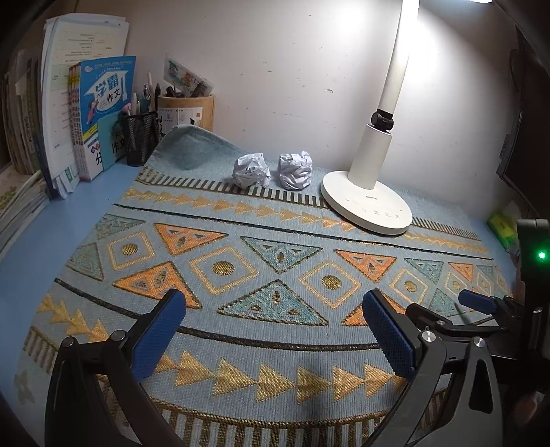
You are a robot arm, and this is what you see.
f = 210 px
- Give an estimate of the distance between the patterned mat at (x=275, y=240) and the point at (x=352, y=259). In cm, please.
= 8.5
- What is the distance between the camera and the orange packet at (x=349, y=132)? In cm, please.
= not in frame
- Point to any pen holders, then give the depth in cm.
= (x=165, y=123), 25.9 cm
